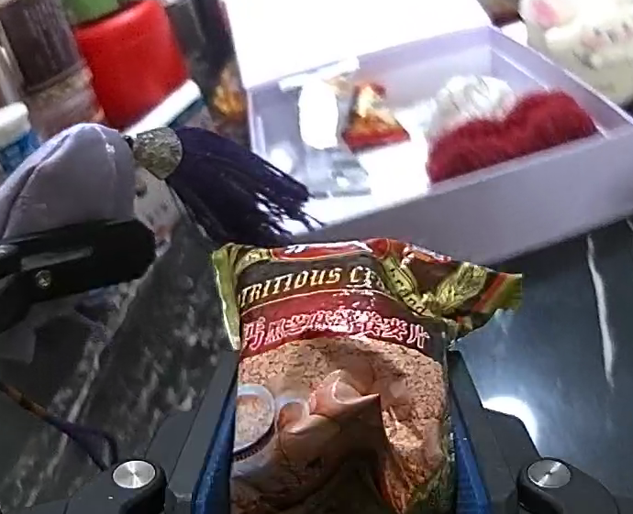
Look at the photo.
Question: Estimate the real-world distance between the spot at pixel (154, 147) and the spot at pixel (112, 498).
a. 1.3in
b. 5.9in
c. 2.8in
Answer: b. 5.9in

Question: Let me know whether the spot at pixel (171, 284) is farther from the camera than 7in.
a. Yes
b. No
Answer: a. Yes

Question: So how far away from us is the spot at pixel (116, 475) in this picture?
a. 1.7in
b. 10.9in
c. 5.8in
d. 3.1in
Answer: d. 3.1in

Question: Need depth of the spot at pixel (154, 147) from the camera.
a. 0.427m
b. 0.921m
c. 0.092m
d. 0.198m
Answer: d. 0.198m

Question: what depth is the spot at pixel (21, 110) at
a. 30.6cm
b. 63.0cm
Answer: a. 30.6cm

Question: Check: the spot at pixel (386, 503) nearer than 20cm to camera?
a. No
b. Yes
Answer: b. Yes

